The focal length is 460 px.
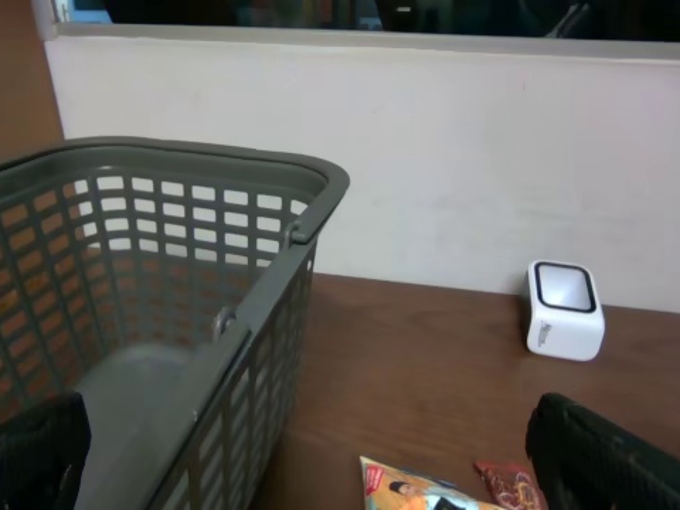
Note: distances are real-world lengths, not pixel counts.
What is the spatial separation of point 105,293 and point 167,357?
0.11 metres

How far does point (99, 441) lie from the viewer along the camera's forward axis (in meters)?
0.44

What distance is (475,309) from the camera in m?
0.73

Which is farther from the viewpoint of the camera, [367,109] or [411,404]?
[367,109]

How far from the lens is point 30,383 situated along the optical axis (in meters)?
0.41

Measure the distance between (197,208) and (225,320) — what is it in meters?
0.28

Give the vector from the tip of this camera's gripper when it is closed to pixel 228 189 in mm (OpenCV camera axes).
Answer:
(-99, -97, 339)

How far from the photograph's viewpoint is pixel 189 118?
0.70 meters

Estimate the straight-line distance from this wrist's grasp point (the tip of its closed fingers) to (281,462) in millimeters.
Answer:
408

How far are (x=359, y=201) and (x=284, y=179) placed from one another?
329mm

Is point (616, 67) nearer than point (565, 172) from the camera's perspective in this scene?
Yes

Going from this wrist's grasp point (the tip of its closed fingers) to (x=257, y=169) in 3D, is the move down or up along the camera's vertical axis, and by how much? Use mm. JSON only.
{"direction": "up", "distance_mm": 113}

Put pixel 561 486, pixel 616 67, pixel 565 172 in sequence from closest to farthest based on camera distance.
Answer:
pixel 561 486 < pixel 616 67 < pixel 565 172

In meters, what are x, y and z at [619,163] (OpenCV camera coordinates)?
(0.386, -0.127, 0.665)

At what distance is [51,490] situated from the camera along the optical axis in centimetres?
8.1

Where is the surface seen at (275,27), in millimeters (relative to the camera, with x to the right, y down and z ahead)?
(-97, -337, 674)

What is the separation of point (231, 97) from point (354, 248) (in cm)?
30.7

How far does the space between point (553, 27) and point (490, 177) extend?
21.3 cm

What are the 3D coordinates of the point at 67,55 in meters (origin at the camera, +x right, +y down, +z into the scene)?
(-0.424, -0.309, 0.678)

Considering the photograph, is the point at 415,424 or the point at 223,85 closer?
the point at 415,424

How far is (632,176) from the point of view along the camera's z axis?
67.1 cm

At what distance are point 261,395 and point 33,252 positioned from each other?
26.5 centimetres

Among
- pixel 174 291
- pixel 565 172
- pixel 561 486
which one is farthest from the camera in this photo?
pixel 565 172

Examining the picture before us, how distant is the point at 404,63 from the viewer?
636 millimetres

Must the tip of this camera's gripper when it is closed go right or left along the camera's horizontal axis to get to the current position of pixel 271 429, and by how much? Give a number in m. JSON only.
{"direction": "left", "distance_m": 0.050}

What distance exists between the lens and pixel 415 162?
2.276 ft

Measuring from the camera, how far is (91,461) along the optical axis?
1.383 ft
